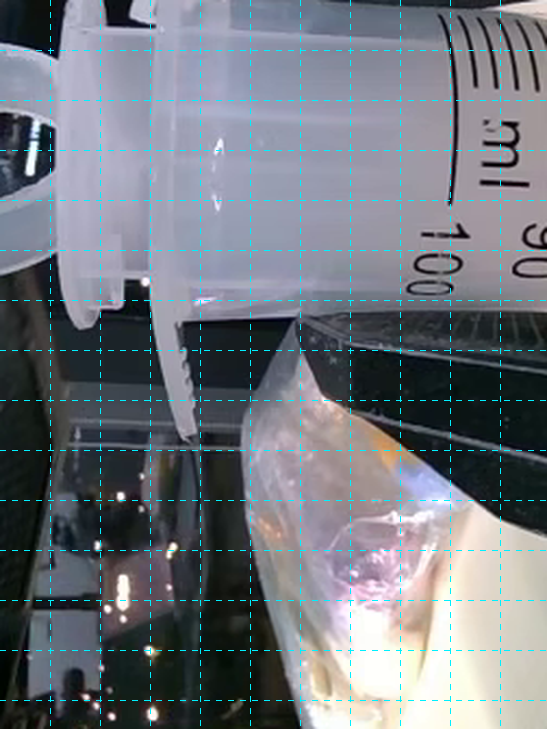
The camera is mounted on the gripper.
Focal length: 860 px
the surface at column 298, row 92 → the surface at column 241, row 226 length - 13 mm
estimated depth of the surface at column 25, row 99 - 86 mm
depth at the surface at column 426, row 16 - 84 mm
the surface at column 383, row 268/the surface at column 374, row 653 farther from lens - The surface at column 374, row 653
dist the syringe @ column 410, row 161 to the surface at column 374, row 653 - 498 mm
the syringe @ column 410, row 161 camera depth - 80 mm
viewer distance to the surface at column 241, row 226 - 81 mm
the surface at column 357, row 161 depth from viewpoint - 79 mm
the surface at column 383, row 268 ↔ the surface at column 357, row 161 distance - 11 mm
